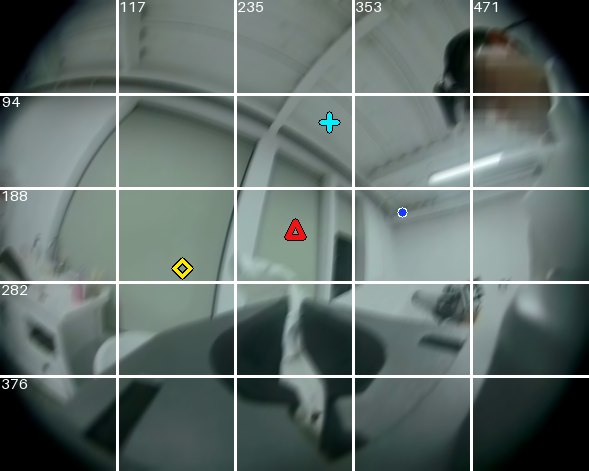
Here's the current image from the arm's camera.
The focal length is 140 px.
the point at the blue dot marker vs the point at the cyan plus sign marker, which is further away Of the point at the blue dot marker and the point at the cyan plus sign marker, the one farther from the camera is the point at the blue dot marker.
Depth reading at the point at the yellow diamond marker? The distance between the lens and the point at the yellow diamond marker is 0.91m.
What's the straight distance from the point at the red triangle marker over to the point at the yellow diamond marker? Straight-line distance, the point at the red triangle marker to the point at the yellow diamond marker: 1.15m.
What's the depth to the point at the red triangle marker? Seen from the camera, the point at the red triangle marker lies at a depth of 1.58m.
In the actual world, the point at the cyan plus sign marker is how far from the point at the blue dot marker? The estimated distance from the point at the blue dot marker to the point at the cyan plus sign marker is 2.50m.
